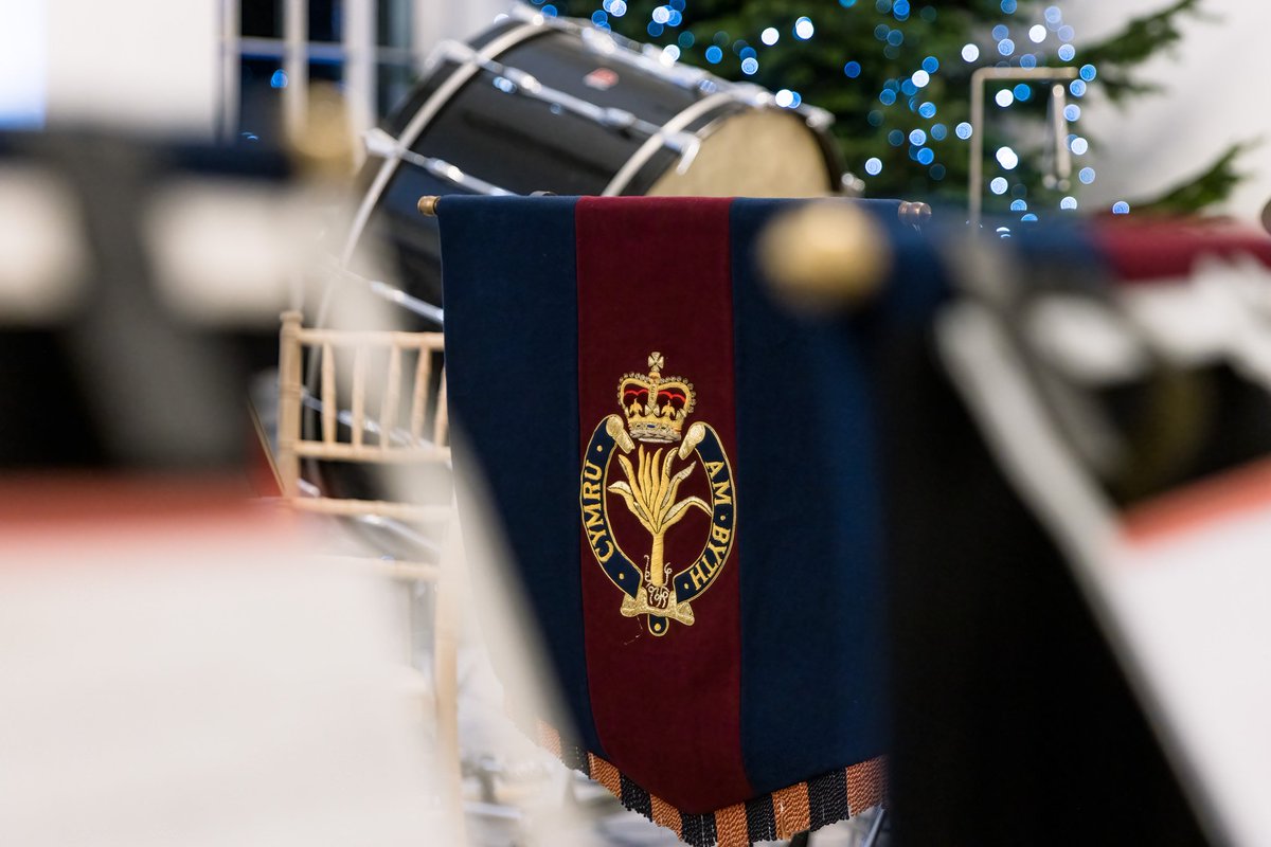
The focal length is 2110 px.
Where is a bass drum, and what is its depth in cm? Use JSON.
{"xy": [557, 147], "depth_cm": 281.2}
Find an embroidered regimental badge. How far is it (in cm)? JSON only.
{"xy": [657, 496], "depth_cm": 186.1}
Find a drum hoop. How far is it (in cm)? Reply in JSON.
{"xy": [427, 120], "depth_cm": 285.2}
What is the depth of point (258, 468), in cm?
130.4
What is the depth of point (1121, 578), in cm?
121.1
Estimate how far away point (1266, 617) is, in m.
1.236
